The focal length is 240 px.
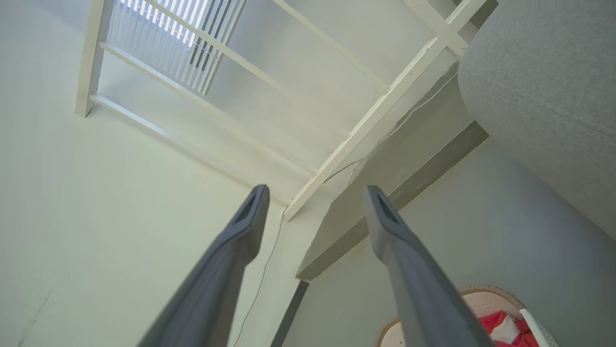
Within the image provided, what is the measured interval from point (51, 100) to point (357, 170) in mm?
1137

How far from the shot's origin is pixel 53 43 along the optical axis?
30.21 inches

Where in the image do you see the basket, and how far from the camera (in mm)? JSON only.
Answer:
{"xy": [481, 291], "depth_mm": 323}

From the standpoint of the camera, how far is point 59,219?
2.360 feet

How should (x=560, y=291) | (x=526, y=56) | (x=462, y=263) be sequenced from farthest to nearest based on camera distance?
(x=462, y=263) → (x=560, y=291) → (x=526, y=56)

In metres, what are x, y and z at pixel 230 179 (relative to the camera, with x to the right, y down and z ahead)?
(-0.307, 0.021, 0.938)

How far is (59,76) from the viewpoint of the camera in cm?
76.6

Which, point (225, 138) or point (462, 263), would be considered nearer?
point (462, 263)

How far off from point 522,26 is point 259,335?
3.771 ft

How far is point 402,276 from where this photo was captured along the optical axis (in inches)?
2.73

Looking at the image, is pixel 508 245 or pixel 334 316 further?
pixel 334 316

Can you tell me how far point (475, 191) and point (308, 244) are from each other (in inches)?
26.49

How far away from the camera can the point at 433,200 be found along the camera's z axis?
2.190 ft

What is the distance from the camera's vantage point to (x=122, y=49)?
0.762 meters

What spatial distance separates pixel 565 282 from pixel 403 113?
0.670 m

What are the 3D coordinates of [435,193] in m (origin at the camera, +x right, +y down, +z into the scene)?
(0.369, 0.054, 0.675)

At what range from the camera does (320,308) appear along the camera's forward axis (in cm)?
86.4

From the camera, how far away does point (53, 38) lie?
76.8 cm
